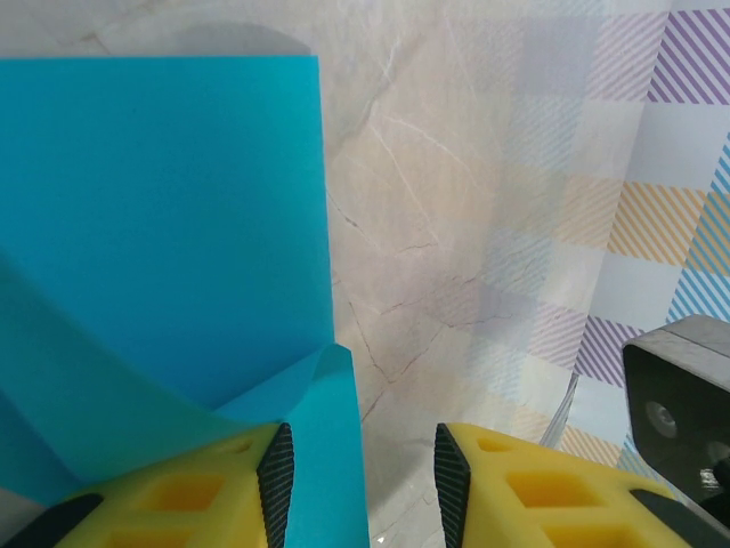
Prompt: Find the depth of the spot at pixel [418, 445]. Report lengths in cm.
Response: It's 17.5 cm away.

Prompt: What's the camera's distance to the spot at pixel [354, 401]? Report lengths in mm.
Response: Roughly 114 mm.

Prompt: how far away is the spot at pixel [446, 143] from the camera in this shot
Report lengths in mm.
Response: It's 127 mm away.

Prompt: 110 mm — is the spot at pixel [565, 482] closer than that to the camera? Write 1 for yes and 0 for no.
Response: 1

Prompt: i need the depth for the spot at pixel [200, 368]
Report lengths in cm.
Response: Somewhere near 7.6 cm.

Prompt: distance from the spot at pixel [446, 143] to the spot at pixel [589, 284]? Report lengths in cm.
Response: Best guess: 39.2 cm.

